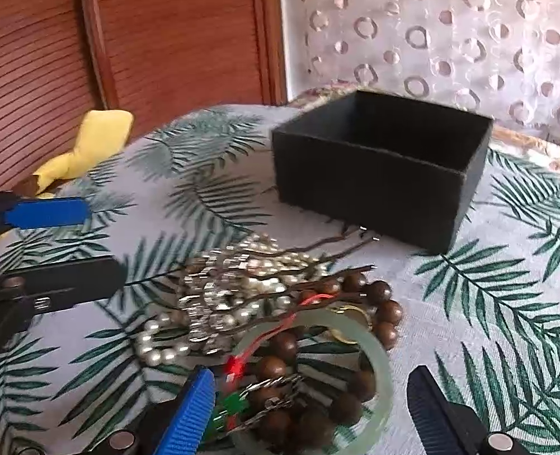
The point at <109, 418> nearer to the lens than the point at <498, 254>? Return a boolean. true
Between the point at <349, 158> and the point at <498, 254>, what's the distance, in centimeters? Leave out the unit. 11.2
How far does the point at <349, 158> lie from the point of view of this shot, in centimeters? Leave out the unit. 19.5
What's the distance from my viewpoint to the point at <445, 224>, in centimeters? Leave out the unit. 17.7
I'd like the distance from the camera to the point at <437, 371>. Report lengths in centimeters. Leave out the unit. 13.3
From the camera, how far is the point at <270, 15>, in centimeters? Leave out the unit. 121.9
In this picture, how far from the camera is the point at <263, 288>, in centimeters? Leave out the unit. 17.0
